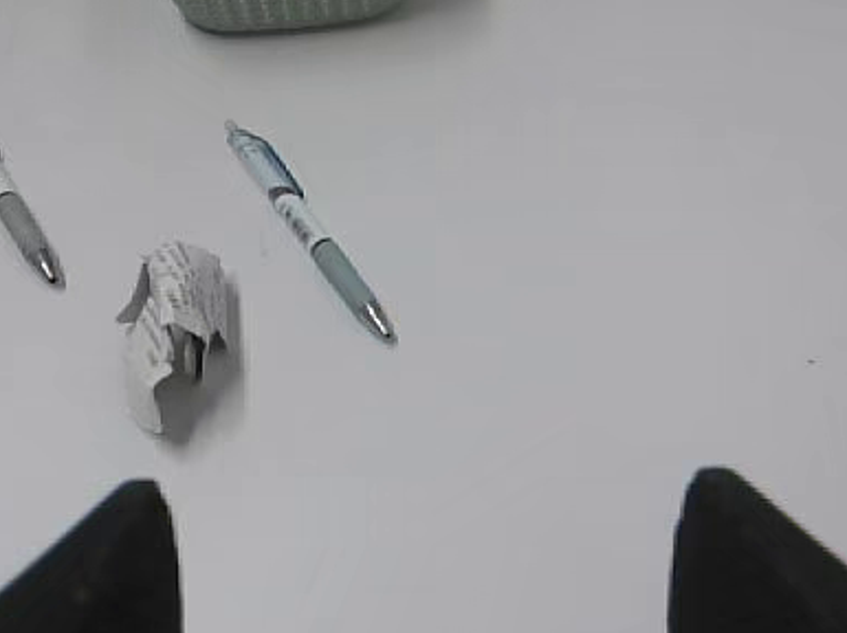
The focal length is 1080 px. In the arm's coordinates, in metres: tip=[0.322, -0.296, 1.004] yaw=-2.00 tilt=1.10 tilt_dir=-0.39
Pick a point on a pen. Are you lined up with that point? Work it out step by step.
Pen: at (256, 152)
Spot straight below the gripper: below the picture
Error right in the picture ~ -0.086 m
Error up in the picture ~ 0.307 m
Picture right, in the arm's axes = (cos(yaw), sin(yaw)) = (cos(-2.00), sin(-2.00)) = (-0.416, -0.909)
Picture up, in the arm's axes = (-sin(yaw), cos(yaw)) = (0.909, -0.416)
Move = error right * picture right + error up * picture up = -0.086 * (-0.416, -0.909) + 0.307 * (0.909, -0.416) = (0.315, -0.050) m
Goal = tip + move = (0.322, -0.296) + (0.315, -0.050) = (0.637, -0.346) m
Distance to move = sqrt(0.315**2 + (-0.050)**2) = 0.319 m
Lined up (within 0.02 m)? 0.319 >= 0.02, so no
